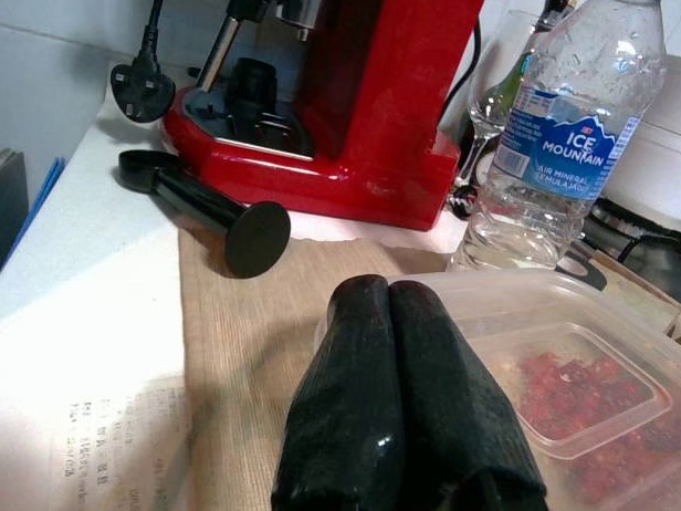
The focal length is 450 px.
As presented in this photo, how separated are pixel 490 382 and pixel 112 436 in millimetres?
147

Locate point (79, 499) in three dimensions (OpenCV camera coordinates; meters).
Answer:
(-0.081, 0.076, 0.141)

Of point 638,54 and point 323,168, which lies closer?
point 638,54

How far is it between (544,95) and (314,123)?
24.4 cm

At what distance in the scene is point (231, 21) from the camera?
0.994 feet

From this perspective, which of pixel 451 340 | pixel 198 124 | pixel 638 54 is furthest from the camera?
pixel 198 124

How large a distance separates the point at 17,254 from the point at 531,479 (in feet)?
0.85

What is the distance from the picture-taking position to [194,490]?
0.493ft

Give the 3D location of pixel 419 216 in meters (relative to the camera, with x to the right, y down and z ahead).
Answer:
(0.070, -0.034, 0.399)

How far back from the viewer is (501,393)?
0.07 metres

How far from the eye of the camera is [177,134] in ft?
1.14

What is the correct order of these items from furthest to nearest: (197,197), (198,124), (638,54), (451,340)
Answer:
1. (198,124)
2. (197,197)
3. (638,54)
4. (451,340)

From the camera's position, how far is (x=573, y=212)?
9.81 inches

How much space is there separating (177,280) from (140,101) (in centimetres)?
17.9

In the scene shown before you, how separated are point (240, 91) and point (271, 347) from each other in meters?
0.30

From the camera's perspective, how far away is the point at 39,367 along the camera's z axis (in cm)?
17.8

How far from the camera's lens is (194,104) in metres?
0.40

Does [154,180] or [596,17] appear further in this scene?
[154,180]

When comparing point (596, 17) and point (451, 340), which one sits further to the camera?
point (596, 17)

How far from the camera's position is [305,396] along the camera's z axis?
64 mm

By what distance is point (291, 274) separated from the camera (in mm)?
278

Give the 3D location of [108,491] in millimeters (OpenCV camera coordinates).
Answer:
(-74, 75, 144)

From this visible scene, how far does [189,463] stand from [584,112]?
0.775 ft
